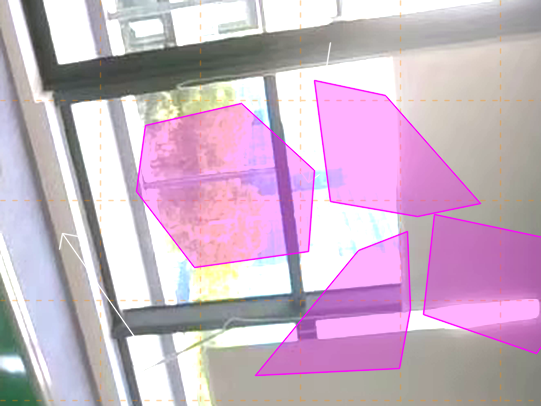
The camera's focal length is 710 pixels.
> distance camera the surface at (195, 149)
295 centimetres
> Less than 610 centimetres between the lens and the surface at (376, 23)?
yes
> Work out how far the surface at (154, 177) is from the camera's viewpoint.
298 centimetres
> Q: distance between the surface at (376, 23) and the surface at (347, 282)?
108 centimetres
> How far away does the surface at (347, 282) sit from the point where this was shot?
313 centimetres
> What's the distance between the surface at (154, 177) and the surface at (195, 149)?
21 centimetres
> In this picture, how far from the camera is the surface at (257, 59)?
278 centimetres
